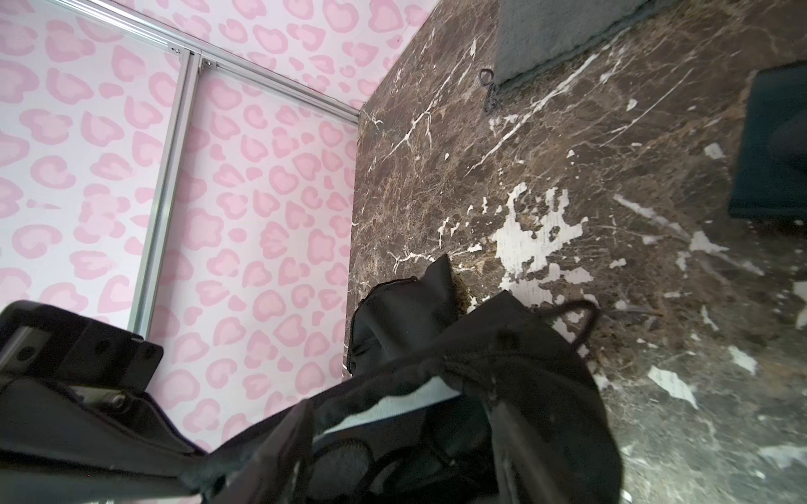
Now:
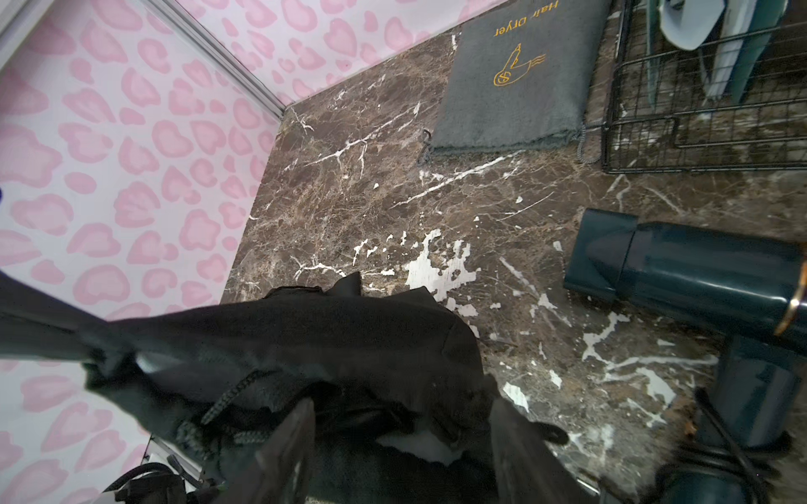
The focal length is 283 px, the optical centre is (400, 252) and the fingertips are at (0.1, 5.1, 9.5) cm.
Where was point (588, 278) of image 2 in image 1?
[784, 192]
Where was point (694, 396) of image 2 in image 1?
out of view
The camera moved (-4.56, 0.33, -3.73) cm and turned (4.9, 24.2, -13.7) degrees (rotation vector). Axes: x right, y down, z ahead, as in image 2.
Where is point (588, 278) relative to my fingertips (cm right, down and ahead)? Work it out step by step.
Same point in image 1: (784, 192)
Lens distortion: small
With the camera's turn undone = (784, 192) rotated by (-4.9, -24.2, 13.7) degrees = (559, 283)
Disparity in x = 559 - 588 = -29 px
Pixels from centre = 559 - 400 = 159 px
Depth = (focal length × move right - pixels from centre × move ahead) / disparity = (283 × (-4.56) - 159 × (-3.73)) / (-29) = (-1290.48 - (-593.07)) / (-29) = -697.41 / (-29) = 24.0 cm
Right of the camera ≈ 15.9 cm
Down from the camera ≈ 2.0 cm
From the fingertips = (right, down, depth) - fingertips = (15.9, 2.0, 24.0) - (0.1, 5.1, 9.5) = (15.8, -3.1, 14.5) cm
Between the fingers? no
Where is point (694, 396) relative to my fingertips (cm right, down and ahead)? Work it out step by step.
Same point in image 1: out of view, so can't triangulate
Estimated depth ≈ 19.3 cm
Right of the camera ≈ 20.2 cm
Down from the camera ≈ 9.2 cm
From the fingertips = (right, down, depth) - fingertips = (20.2, 9.2, 19.3) - (0.1, 5.1, 9.5) = (20.1, 4.1, 9.8) cm
Between the fingers? no
